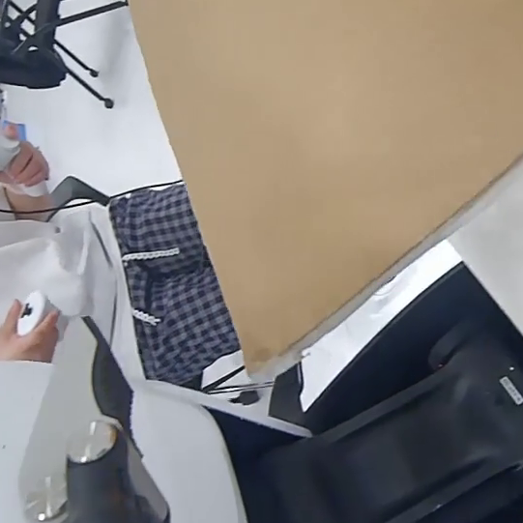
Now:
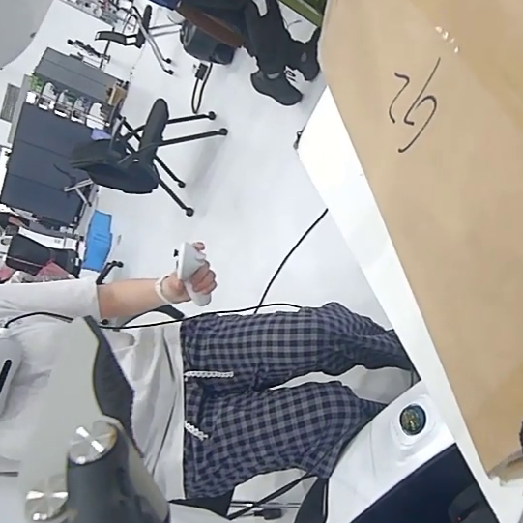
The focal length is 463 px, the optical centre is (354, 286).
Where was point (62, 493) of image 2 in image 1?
on the gripper
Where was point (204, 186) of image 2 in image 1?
[120, 71]
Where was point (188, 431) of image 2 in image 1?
[137, 318]
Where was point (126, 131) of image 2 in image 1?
[15, 14]
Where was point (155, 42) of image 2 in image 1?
out of view
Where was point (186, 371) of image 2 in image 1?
[124, 255]
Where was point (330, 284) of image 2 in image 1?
hidden
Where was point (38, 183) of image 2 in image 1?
out of view
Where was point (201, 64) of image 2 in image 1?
out of view
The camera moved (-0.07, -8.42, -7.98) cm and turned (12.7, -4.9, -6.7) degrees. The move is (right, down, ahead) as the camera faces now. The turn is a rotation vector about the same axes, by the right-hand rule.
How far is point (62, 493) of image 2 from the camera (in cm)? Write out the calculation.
In image 1: it moves with the camera, so can't triangulate
Depth ≈ 7.6 cm
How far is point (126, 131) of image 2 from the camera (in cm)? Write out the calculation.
In image 1: (15, 14)
Lens distortion: too large to triangulate
Depth ≈ 295.8 cm
